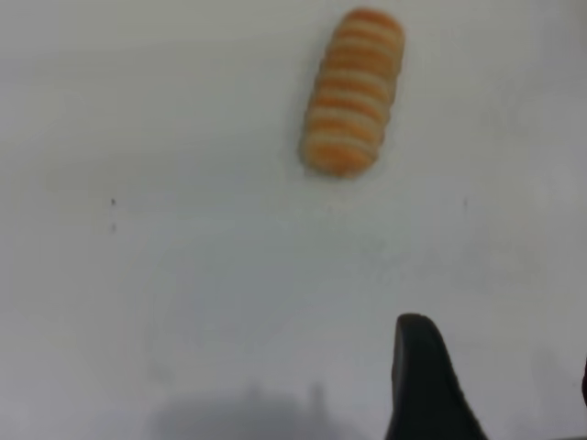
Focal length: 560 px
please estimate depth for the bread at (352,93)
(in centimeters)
42.9 centimeters
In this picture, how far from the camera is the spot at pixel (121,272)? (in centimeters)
41.3 centimeters
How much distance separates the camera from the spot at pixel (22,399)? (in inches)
15.1 inches
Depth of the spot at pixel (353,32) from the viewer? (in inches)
17.6 inches
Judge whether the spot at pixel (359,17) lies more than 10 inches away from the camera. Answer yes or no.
Yes
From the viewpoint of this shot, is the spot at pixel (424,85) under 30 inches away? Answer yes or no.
Yes
